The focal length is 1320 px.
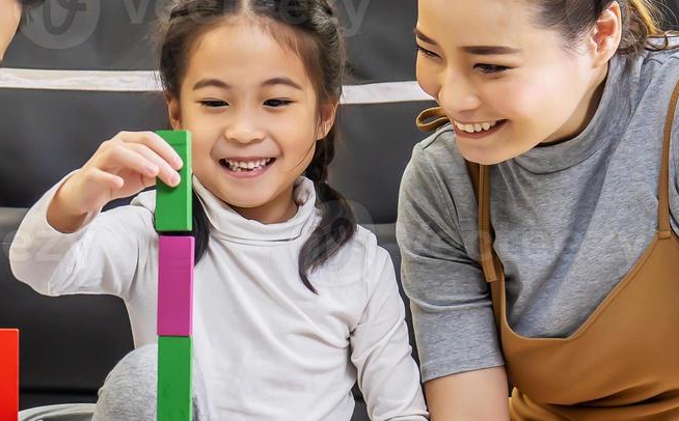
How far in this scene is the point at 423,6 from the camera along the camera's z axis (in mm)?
1196

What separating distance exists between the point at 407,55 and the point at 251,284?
108 cm

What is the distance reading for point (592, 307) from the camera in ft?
4.18

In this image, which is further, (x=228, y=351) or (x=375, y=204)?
(x=375, y=204)

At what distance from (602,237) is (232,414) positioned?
38 cm

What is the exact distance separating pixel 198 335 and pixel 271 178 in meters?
0.17

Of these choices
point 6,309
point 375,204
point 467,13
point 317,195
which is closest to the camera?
point 467,13

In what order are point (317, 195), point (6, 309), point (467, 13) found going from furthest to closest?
point (6, 309) > point (317, 195) > point (467, 13)

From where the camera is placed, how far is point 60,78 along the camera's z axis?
2181 millimetres

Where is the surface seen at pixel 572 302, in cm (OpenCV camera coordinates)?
(22, 9, 128)

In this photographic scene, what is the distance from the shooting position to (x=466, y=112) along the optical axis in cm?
118

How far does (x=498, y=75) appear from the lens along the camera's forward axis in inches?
45.8

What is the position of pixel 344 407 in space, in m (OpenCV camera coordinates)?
(0.00, 0.20, 1.32)

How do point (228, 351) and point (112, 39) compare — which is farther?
point (112, 39)

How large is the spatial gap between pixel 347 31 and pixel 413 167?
0.95 meters

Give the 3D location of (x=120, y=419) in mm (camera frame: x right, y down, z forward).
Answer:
(-193, 186, 1154)

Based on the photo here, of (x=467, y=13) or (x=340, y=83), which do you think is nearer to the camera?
(x=467, y=13)

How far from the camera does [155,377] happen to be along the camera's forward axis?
3.80 feet

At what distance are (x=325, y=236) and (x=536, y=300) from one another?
21cm

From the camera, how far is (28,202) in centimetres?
211

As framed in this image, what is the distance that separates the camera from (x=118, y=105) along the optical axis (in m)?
2.16

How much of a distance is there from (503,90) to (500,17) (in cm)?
6

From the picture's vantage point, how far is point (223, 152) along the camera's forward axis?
4.28 ft
